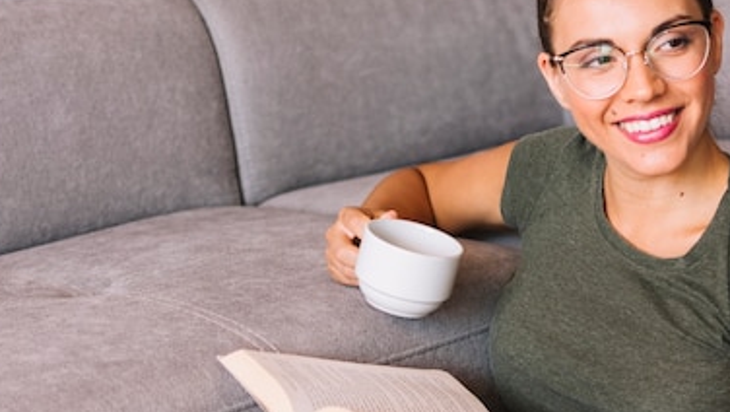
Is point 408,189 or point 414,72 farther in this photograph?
point 414,72

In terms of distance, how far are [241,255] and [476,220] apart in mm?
297

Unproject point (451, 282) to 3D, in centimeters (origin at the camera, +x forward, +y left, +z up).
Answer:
(176, -9, -8)

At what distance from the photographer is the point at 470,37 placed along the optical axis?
9.02ft

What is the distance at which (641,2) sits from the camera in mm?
1515

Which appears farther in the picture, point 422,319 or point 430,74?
point 430,74

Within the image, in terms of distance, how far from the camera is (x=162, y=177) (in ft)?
7.84

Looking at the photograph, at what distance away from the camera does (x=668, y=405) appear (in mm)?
1527

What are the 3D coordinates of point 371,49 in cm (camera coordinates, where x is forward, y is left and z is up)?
(262, -1, 25)

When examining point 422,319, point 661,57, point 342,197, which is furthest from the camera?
point 342,197

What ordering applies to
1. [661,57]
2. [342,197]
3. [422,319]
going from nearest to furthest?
[661,57], [422,319], [342,197]

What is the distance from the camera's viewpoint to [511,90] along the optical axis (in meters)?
2.80

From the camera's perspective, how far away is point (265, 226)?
2.23m

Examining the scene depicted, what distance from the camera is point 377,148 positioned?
261 centimetres

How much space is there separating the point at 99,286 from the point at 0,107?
14.2 inches

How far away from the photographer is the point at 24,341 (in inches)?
69.2

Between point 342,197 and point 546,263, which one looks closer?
point 546,263

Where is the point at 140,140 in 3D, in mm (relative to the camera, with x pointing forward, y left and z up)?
(2369, 319, 93)

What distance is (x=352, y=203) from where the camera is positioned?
2385 millimetres

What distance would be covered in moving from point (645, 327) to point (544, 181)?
308 millimetres

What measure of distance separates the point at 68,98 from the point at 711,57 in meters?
1.06

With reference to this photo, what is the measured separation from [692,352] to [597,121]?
236 millimetres

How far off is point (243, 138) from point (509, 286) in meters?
0.81
